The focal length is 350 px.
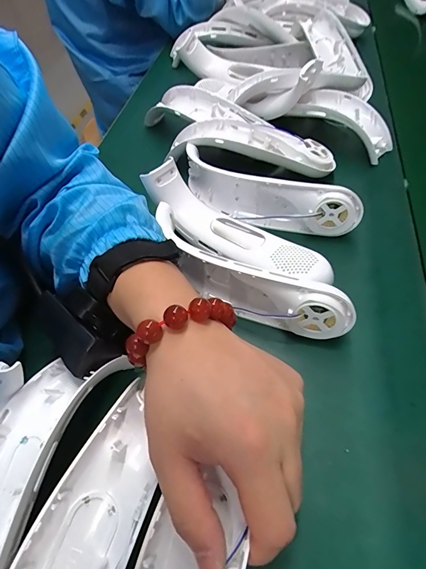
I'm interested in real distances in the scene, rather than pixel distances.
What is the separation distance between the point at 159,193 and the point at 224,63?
12.33 inches

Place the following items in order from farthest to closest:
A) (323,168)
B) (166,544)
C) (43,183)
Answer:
(323,168) → (43,183) → (166,544)

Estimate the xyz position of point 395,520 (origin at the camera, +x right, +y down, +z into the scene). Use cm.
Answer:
(11.2, 14.5, 21.1)

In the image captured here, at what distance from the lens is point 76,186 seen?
27.2 cm

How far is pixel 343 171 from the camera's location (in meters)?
0.47

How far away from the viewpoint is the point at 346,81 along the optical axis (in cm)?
45.1

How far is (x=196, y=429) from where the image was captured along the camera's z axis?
0.552ft

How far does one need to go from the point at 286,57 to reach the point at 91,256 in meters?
0.47

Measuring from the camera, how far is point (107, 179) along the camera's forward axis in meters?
0.29

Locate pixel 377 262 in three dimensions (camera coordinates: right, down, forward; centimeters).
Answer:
(16.0, -2.2, 33.6)

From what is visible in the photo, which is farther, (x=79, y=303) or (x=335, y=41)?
(x=335, y=41)

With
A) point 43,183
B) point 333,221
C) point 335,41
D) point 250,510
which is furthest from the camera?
point 335,41

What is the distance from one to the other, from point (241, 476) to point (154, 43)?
2.972ft

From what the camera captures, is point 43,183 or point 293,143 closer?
point 43,183

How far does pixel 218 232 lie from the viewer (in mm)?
348

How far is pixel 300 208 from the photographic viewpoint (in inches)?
13.39

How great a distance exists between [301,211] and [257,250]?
63mm

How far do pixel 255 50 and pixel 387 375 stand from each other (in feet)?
1.72

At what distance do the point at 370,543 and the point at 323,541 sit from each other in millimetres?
28

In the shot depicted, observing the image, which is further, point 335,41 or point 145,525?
point 335,41

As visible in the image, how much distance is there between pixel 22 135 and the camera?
24.2cm

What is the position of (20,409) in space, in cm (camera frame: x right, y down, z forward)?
(-12.7, 8.2, 23.0)

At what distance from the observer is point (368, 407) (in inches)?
10.02
